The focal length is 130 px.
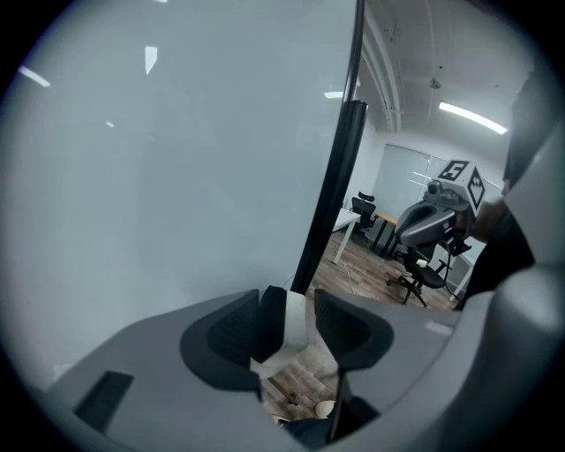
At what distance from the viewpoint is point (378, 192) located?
110.37 inches

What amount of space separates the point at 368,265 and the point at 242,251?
2.478m

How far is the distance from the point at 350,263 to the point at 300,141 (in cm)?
221.0

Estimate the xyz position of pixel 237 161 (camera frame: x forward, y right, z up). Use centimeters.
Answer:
(6.1, -2.3, 3.2)

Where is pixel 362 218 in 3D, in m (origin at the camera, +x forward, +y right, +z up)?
(2.635, 1.687, 0.148)

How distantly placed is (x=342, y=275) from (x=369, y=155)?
2679mm

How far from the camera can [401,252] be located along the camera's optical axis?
2.397 m

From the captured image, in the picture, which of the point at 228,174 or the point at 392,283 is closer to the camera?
the point at 228,174

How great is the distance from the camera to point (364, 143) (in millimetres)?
2185

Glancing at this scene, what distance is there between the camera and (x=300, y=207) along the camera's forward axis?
116 mm

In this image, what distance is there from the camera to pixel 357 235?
10.106 feet

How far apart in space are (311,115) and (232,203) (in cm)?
8.1

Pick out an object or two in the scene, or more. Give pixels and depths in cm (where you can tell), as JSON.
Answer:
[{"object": "black post", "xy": [332, 204], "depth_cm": 14.5}, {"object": "eraser", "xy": [296, 322]}]

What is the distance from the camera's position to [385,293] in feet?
4.733

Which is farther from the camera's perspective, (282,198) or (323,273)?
(323,273)

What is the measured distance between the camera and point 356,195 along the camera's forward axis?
2809 mm

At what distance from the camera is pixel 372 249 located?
2.573 metres

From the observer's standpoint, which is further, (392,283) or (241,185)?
(392,283)
